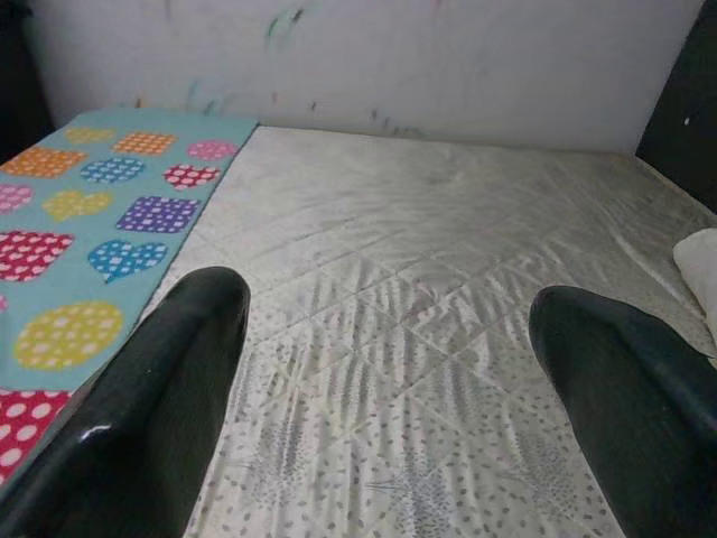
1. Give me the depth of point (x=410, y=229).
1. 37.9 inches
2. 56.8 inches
1.
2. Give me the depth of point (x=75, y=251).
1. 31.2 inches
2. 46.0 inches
1.
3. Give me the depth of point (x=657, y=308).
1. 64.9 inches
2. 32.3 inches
2.
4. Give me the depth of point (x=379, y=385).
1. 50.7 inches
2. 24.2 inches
2.
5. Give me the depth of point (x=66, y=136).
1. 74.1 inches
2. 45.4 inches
2.
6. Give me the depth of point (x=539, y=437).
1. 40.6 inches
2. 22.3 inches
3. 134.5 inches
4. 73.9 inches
2.
